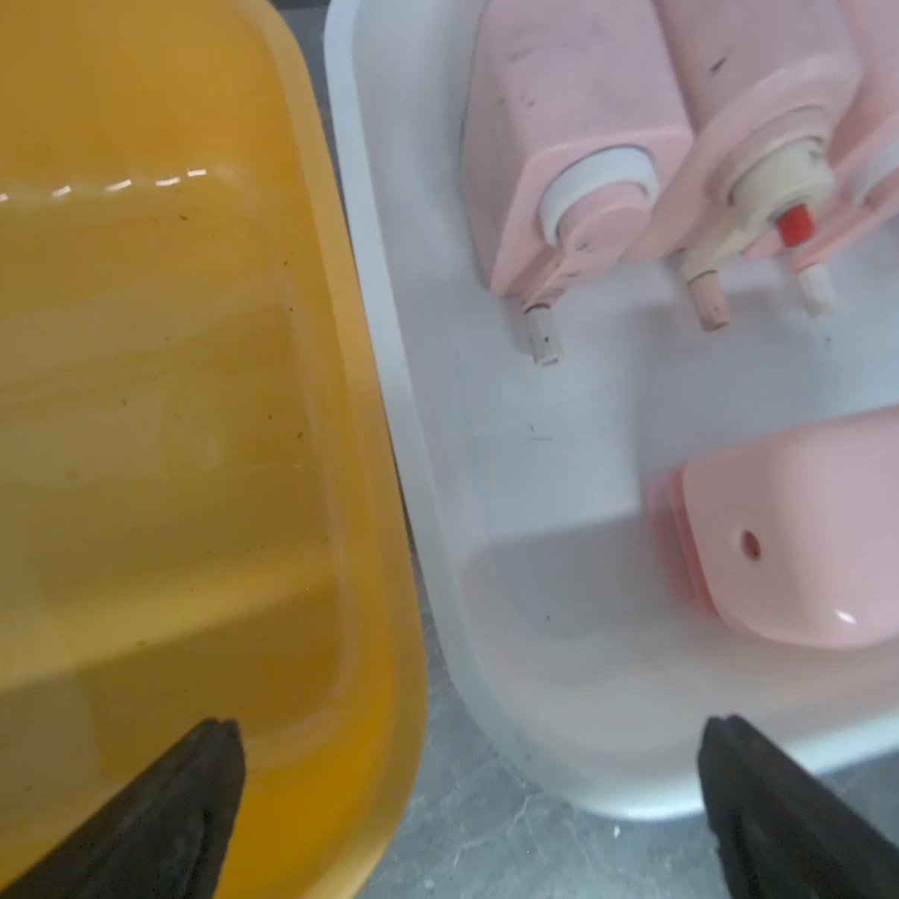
Prompt: To centre the yellow tray located at (x=79, y=538) by trimming the frame, which side should I trim, right or left?
Response: right

Prompt: Was the camera aimed too far right to have the yellow tray located at (x=79, y=538) centred?
Response: yes

Prompt: With the camera turning rightward, would whatever is at the centre of the current view leave the shot earlier or later than the pink sharpener located at (x=849, y=526)?
Response: earlier

